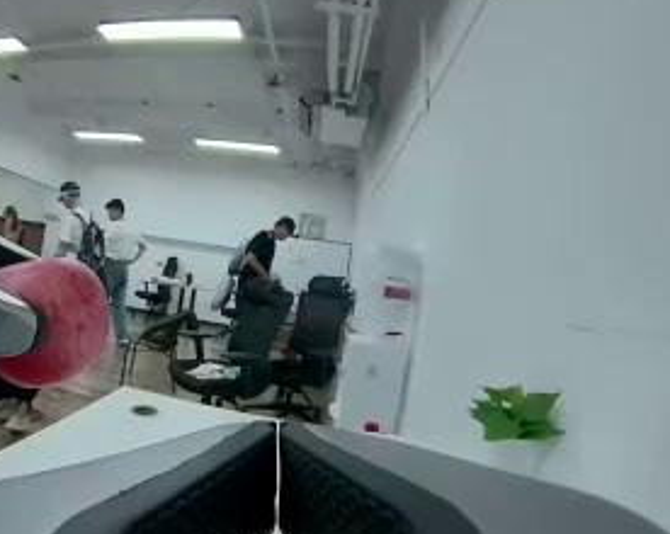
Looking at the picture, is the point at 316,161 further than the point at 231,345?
Yes

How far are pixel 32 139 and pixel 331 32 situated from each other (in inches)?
200.16

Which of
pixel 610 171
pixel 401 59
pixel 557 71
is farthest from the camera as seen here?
pixel 401 59

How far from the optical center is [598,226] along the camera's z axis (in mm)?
601

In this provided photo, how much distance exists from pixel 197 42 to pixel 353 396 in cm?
378.2

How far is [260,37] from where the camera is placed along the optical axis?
330.8 centimetres

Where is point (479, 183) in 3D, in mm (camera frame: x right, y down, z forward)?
(495, -278, 1198)

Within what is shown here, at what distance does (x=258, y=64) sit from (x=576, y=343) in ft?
13.668

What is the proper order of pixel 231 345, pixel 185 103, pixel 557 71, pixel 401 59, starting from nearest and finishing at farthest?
pixel 557 71 < pixel 231 345 < pixel 401 59 < pixel 185 103

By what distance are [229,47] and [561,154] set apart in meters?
3.792

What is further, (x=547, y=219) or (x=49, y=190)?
(x=49, y=190)

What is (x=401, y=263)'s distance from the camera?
1.840m

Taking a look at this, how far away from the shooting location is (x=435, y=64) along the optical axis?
1.827 m

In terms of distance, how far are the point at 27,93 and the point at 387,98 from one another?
5361mm

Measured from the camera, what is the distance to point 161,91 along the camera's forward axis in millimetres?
4313

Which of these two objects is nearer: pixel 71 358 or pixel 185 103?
pixel 71 358

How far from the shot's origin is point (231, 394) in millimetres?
2036

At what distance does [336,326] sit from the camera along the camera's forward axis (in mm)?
2783

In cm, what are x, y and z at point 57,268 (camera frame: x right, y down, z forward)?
(-13.7, 0.3, 15.1)

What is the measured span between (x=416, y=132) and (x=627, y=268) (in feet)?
6.312

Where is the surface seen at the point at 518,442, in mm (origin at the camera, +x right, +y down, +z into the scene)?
(391, 372, 710)

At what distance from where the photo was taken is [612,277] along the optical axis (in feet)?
1.815

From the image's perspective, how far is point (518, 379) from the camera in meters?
0.809
